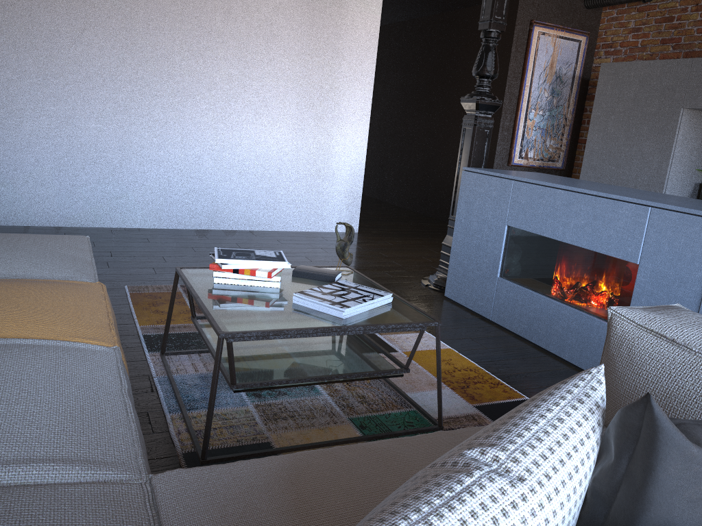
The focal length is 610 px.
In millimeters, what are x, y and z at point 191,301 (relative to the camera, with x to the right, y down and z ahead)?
(-630, 138, 2403)

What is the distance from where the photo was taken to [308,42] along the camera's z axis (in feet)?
17.3

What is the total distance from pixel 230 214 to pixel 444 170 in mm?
2952

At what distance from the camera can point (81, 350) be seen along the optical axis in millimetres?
1595

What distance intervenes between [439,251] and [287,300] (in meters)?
3.45

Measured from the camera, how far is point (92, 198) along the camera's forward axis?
4.86 meters

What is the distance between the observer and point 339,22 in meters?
5.34

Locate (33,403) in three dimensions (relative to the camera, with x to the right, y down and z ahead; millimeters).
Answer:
(-648, 280, 1243)

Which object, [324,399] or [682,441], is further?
[324,399]

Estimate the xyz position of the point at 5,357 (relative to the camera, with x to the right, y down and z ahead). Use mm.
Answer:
(-810, 212, 1426)

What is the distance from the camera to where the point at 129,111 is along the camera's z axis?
4814 millimetres

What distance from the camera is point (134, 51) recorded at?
4.72 m

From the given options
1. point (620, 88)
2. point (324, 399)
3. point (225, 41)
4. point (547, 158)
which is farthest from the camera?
point (547, 158)

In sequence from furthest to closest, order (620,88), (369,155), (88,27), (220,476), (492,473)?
(369,155)
(620,88)
(88,27)
(220,476)
(492,473)

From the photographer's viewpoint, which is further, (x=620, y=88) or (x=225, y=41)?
(x=620, y=88)

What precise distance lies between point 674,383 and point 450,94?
6242mm

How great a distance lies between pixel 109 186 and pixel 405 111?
4.37 m

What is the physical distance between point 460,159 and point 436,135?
347 centimetres

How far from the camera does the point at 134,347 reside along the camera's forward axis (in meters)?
2.61

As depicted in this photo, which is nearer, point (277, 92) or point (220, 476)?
point (220, 476)

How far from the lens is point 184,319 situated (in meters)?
2.99

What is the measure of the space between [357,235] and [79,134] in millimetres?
2528

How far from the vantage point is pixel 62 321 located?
1751 mm
